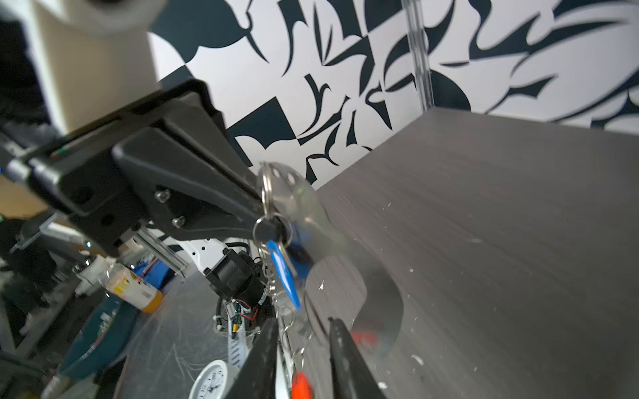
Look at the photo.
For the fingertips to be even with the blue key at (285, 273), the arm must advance 0.019 m.
